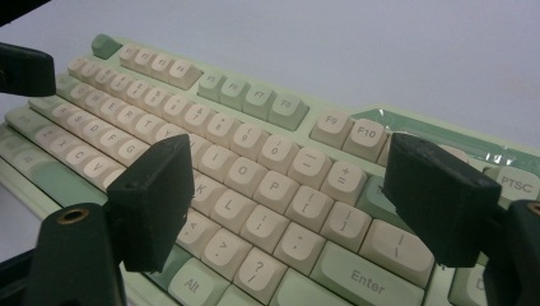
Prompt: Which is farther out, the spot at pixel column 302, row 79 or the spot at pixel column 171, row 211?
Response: the spot at pixel column 302, row 79

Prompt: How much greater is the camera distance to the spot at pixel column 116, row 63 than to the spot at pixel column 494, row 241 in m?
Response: 0.162 metres

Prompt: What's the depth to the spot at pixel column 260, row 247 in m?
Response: 0.127 metres

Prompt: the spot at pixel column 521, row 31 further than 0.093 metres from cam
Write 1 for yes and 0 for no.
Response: 1

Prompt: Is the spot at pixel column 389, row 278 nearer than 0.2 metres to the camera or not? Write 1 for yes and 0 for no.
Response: 1

